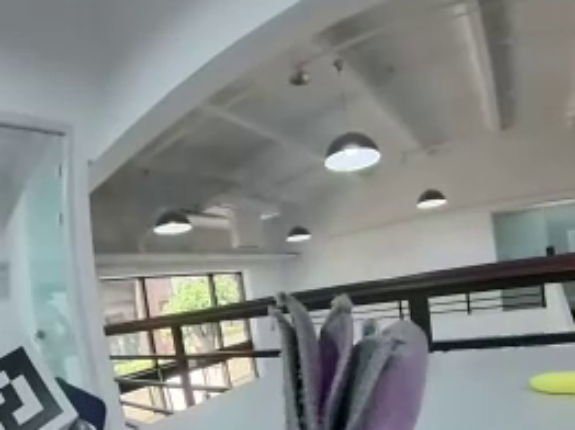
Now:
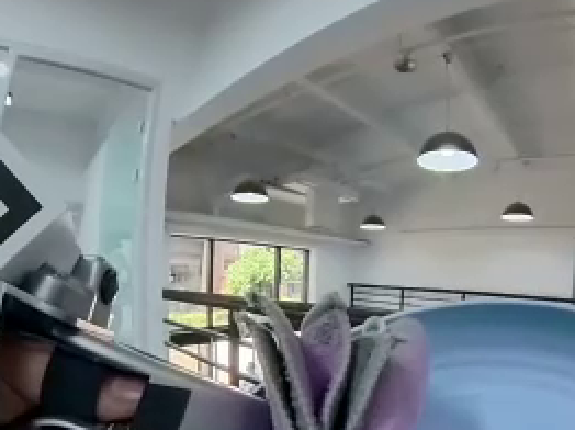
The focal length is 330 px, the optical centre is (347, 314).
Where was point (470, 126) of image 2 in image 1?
[370, 124]
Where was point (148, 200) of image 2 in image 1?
[75, 244]
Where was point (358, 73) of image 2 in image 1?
[257, 92]
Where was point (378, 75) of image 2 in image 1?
[276, 92]
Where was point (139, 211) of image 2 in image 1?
[68, 256]
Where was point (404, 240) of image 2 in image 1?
[331, 245]
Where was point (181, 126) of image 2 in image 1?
[96, 165]
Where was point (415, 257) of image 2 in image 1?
[345, 259]
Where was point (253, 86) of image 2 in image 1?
[160, 117]
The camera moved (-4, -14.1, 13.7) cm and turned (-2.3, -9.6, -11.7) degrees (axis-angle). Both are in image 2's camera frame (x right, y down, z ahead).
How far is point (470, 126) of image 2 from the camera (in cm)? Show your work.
In image 1: (370, 124)
Lens distortion: too large to triangulate
Depth ≈ 455.6 cm
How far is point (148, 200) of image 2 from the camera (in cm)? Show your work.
In image 1: (75, 244)
Lens distortion: too large to triangulate
Depth ≈ 190.8 cm
